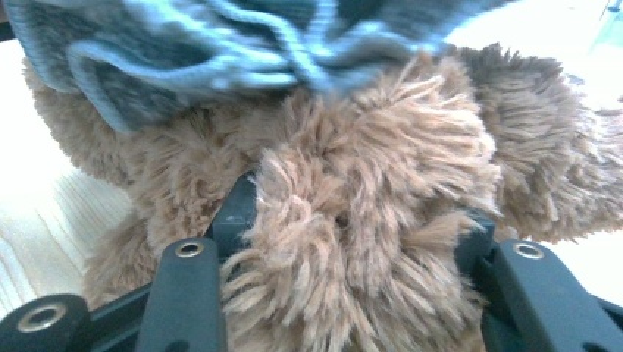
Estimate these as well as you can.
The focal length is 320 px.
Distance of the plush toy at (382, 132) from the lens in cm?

I'd say 8 cm.

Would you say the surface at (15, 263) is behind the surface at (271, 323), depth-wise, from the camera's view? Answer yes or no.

yes

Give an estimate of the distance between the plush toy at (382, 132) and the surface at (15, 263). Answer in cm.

I get 20 cm.

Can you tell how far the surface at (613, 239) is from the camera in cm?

Its depth is about 17 cm.

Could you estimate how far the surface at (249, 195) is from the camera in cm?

Roughly 8 cm.

